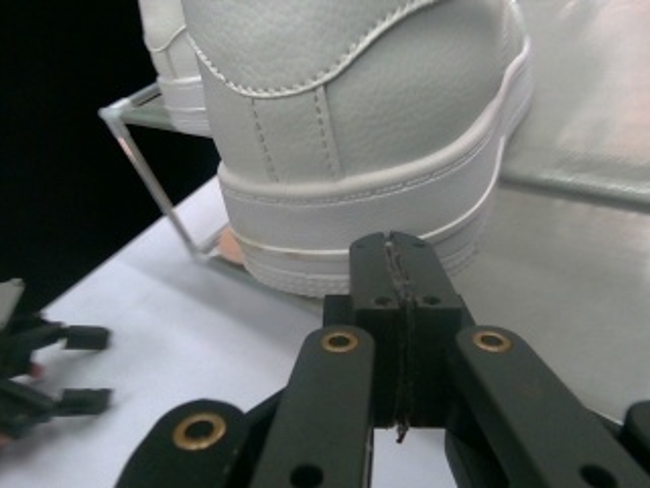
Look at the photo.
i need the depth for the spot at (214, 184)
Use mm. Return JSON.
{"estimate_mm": 664}

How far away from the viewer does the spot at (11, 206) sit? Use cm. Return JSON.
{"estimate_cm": 115.2}

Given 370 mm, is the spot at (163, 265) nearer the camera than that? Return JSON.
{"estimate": false}

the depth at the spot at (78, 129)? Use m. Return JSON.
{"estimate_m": 1.207}

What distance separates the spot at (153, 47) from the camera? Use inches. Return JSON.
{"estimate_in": 10.6}

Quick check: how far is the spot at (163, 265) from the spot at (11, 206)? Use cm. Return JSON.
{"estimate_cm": 85.9}

